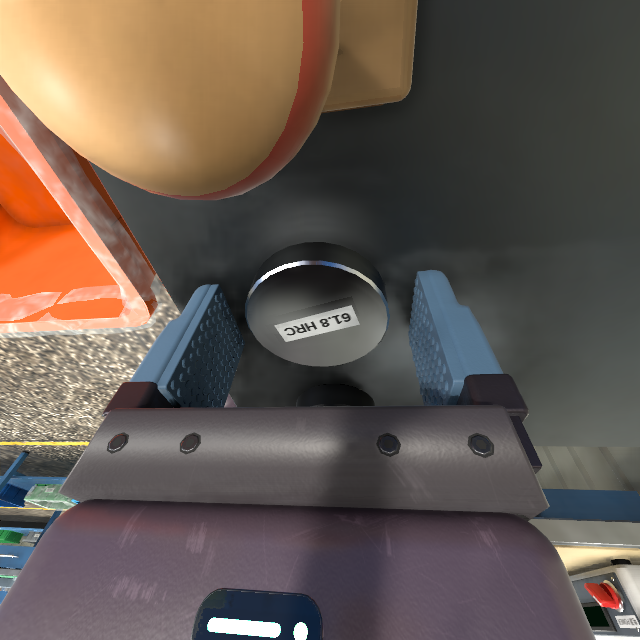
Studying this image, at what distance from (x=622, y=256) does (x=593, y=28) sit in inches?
3.03

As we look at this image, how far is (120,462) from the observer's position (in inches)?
2.49

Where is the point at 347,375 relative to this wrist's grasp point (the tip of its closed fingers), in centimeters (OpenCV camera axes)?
(1.6, 3.6, 3.8)

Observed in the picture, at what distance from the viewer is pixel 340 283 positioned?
10.6cm

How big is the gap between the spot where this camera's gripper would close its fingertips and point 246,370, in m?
0.068

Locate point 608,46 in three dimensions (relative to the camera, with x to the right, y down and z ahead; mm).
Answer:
(70, -66, 70)

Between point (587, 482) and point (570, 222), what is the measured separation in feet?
5.161

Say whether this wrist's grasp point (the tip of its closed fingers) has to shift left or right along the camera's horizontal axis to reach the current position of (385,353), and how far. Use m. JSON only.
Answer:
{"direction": "right", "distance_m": 0.035}

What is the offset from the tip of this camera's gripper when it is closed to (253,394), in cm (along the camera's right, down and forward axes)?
(-4.3, 5.3, 5.9)

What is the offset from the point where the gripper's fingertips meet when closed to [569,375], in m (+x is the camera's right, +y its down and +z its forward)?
(0.136, 0.034, 0.027)

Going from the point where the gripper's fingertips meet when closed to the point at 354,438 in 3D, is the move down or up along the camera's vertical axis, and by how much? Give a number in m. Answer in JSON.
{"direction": "down", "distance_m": 0.029}

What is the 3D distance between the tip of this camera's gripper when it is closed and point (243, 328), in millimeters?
42

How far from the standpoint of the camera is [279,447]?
2.42 inches

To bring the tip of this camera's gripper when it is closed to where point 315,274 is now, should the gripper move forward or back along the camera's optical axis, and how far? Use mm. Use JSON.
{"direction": "back", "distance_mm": 28}

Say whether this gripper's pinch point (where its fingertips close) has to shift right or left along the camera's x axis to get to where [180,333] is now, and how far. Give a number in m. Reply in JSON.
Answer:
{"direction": "left", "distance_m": 0.049}

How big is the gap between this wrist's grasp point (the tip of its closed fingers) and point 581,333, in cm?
12.4

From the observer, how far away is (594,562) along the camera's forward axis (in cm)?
46.1

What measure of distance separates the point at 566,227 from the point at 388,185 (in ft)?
0.214

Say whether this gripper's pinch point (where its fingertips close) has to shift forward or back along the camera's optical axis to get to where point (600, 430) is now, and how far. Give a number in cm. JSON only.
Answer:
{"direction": "forward", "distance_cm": 6.5}

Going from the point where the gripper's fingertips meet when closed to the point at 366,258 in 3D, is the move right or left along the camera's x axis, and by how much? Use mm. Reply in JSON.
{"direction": "right", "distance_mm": 19}
